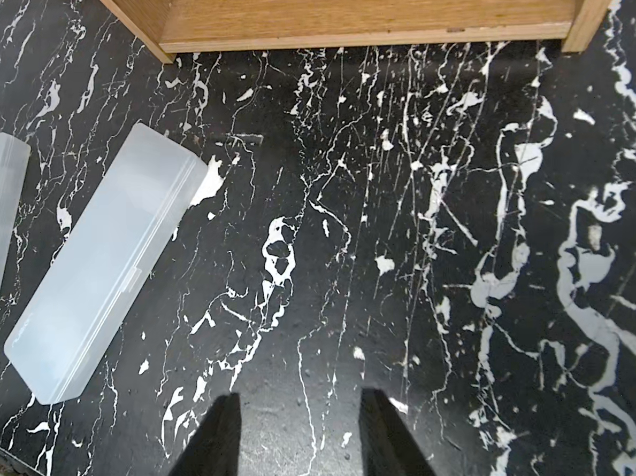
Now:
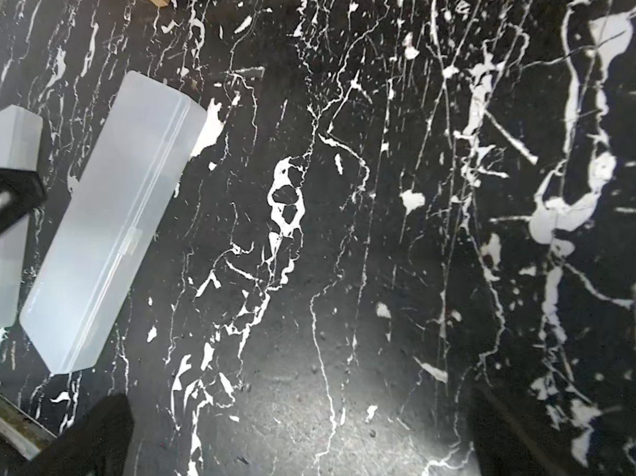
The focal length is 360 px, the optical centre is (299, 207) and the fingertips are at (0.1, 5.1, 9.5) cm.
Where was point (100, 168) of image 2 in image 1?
[103, 208]
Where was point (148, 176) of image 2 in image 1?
[153, 220]
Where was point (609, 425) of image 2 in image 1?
[521, 446]
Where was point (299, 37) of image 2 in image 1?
[295, 116]
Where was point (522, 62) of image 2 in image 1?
[469, 167]
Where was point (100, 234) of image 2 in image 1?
[100, 270]
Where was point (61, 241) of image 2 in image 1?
[55, 273]
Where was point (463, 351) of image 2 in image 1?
[420, 388]
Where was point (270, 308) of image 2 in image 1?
[261, 347]
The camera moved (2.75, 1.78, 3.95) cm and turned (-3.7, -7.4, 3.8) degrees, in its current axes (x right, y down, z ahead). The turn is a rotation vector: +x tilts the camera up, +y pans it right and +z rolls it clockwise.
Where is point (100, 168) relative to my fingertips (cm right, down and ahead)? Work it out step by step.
Same point in image 1: (103, 208)
Lens distortion: small
Corrected for the turn = (103, 208) rotated by (3.7, 7.4, -3.8) degrees = (159, 196)
Parallax in x = 159 - 100 = 59 px
Pixels from centre = 159 - 299 = -140 px
Depth = (focal length * move right - pixels from centre * move ahead) / parallax = (360 * 2.75 - (-140) * 3.95) / 59 = (990 - (-553)) / 59 = 1543 / 59 = 26.2 cm
Right of the camera: about -14.5 cm
Down from the camera: about -2.6 cm
From the fingertips = (right, down, depth) - fingertips = (-14.5, -2.6, 26.2) - (0.1, 5.1, 9.5) = (-14.6, -7.7, 16.7) cm
Between the fingers? no
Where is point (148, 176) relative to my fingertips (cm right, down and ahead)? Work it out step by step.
Same point in image 1: (153, 220)
Lens distortion: small
Corrected for the turn = (153, 220) rotated by (3.7, 7.4, -3.8) degrees = (205, 204)
Parallax in x = 205 - 148 = 57 px
Pixels from centre = 205 - 299 = -94 px
Depth = (focal length * move right - pixels from centre * move ahead) / parallax = (360 * 2.75 - (-94) * 3.95) / 57 = (990 - (-371.3)) / 57 = 1361.3 / 57 = 23.9 cm
Right of the camera = (x - centre x) * depth / focal length = (148 - 299) * 23.9 / 360 = -10.0 cm
Down from the camera = (y - centre y) * depth / focal length = (176 - 207) * 23.9 / 360 = -2.1 cm
From the fingertips = (right, down, depth) - fingertips = (-10.0, -2.1, 23.9) - (0.1, 5.1, 9.5) = (-10.1, -7.2, 14.4) cm
Between the fingers? no
